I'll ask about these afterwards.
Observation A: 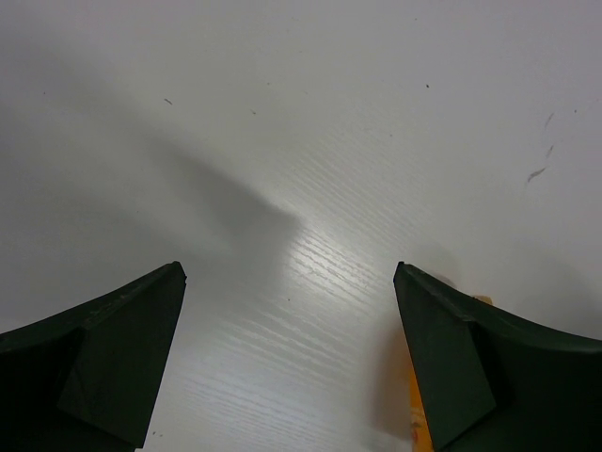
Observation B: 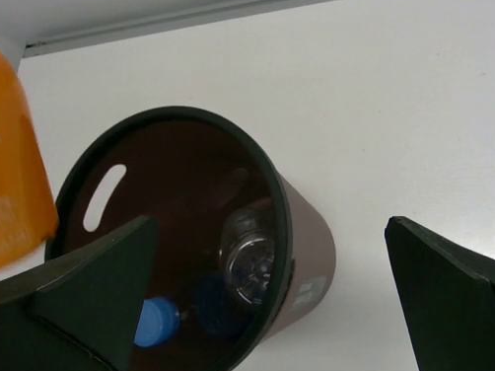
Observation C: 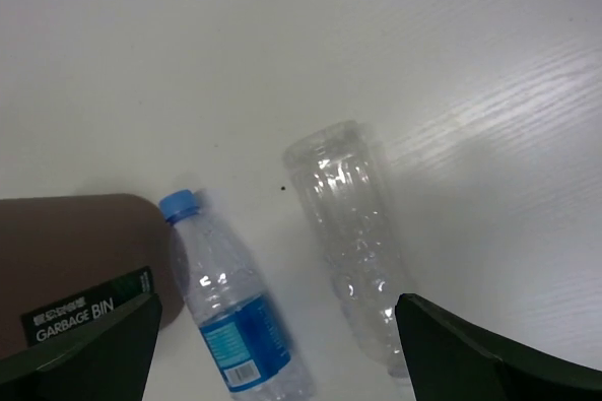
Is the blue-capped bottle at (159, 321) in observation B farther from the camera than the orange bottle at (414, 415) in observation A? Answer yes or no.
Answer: yes
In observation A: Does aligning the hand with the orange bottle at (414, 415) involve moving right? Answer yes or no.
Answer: yes
